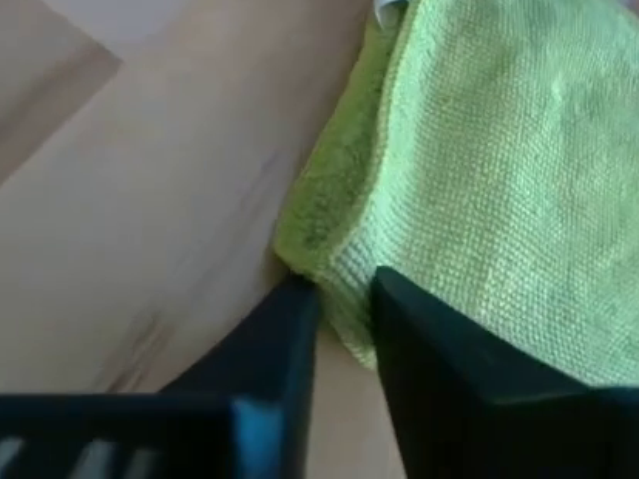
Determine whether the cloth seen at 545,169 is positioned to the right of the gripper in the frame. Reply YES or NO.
YES

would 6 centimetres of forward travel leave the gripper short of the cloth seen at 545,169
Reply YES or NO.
NO

